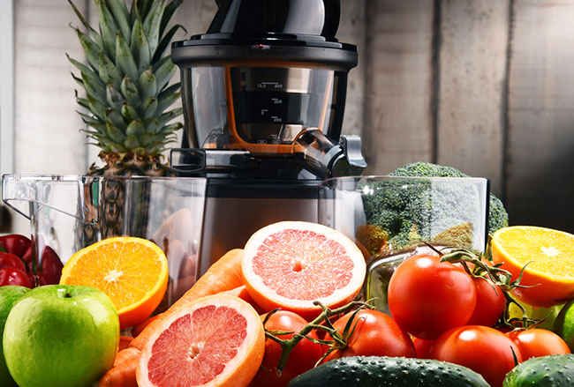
Q: Between the red tomato at pixel column 373, row 337 and the orange half at pixel column 122, row 275, which is nearer the lens? Answer in a sentence.
A: The red tomato is nearer.
Q: Work out how long the red tomato at pixel column 373, row 337 is. Answer in a sentence.
A: My estimate is 6.0 centimetres.
Q: In this image, is the transparent juicer bowl at pixel column 404, row 219 narrower than 8 centimetres?
A: no
